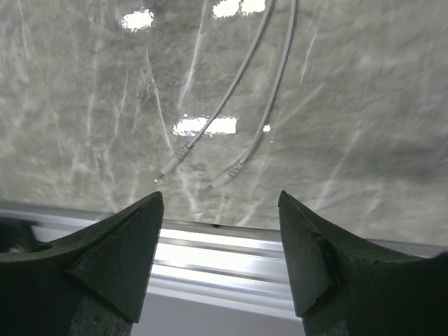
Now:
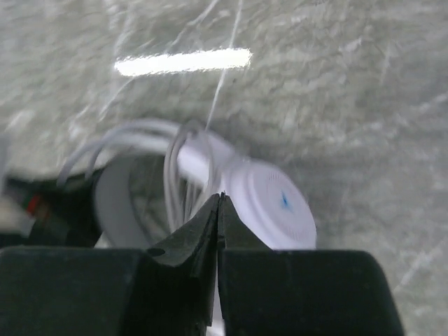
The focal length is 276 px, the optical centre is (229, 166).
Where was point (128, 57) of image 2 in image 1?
out of view
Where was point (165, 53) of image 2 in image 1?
out of view
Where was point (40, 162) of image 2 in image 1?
out of view
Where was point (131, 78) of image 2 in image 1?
out of view
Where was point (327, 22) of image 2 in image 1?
out of view
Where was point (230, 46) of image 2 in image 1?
out of view
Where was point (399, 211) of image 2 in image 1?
out of view
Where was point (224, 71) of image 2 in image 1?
out of view
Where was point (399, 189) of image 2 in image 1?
out of view
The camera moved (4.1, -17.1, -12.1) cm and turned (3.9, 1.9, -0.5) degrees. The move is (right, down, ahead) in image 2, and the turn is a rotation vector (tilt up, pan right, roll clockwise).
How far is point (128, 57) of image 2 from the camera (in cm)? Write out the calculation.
Same point in image 1: out of view, so can't triangulate
Depth ≈ 26.0 cm
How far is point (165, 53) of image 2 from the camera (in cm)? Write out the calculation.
Same point in image 1: out of view, so can't triangulate
Depth ≈ 25.0 cm
